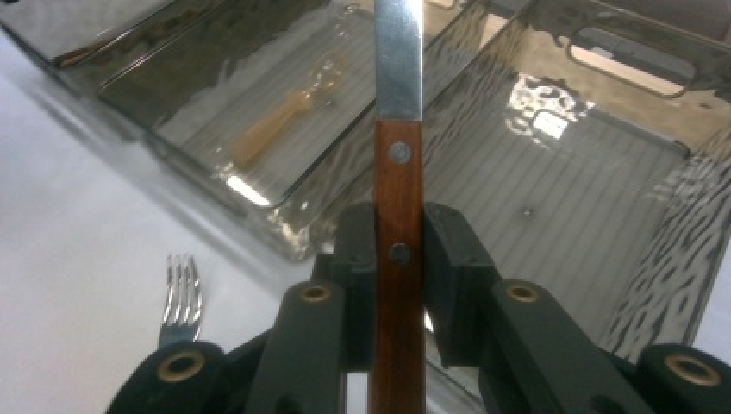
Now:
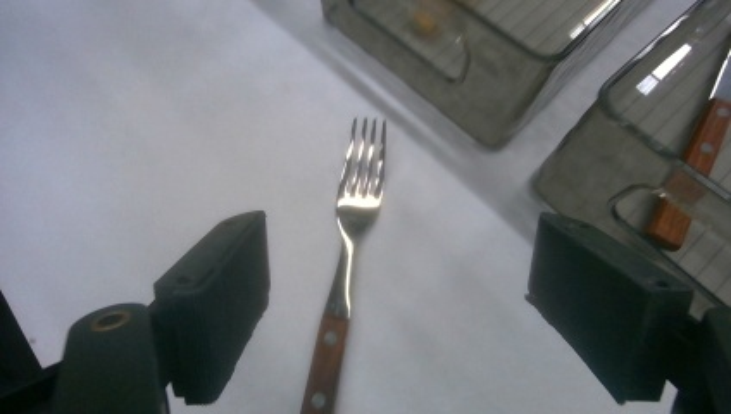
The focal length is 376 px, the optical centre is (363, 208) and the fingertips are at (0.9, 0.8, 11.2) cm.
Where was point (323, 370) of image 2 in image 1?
out of view
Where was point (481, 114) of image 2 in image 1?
[274, 239]
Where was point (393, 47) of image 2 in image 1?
[201, 190]
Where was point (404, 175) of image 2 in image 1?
[222, 298]
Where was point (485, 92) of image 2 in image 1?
[259, 226]
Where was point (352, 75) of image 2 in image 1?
[183, 213]
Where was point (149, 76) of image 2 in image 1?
out of view
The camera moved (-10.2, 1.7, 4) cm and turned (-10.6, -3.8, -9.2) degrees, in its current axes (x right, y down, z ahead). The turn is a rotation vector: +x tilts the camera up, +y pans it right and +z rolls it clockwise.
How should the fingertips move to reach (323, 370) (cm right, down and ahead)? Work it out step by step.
Match in image 1: out of view, so can't triangulate
Estimated depth ≈ 17.3 cm
Right of the camera = (x - centre x) × depth / focal length = (323 - 363) × 17.3 / 376 = -1.8 cm
Down from the camera = (y - centre y) × depth / focal length = (370 - 208) × 17.3 / 376 = 7.5 cm
Offset = (right, down, depth) - fingertips = (-1.8, 7.5, 17.3) - (0.9, 0.8, 11.2) = (-2.7, 6.7, 6.1) cm
Between the fingers? no
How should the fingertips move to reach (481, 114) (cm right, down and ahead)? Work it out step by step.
Match in image 1: (274, 239)
Lens distortion: small
Corrected for the turn = (274, 239) rotated by (10.6, 3.8, 9.2) degrees = (301, 157)
Disparity in x = 301 - 481 = -180 px
Pixels from centre = 301 - 363 = -62 px
Depth = (focal length × move right - pixels from centre × move ahead) / disparity = (376 × (-10.2) - (-62) × 4) / (-180) = (-3835.2 - (-248)) / (-180) = -3587.2 / (-180) = 19.9 cm
Right of the camera = (x - centre x) × depth / focal length = (481 - 363) × 19.9 / 376 = 6.2 cm
Down from the camera = (y - centre y) × depth / focal length = (114 - 208) × 19.9 / 376 = -5.0 cm
Offset = (right, down, depth) - fingertips = (6.2, -5.0, 19.9) - (0.9, 0.8, 11.2) = (5.3, -5.8, 8.7) cm
Between the fingers? no
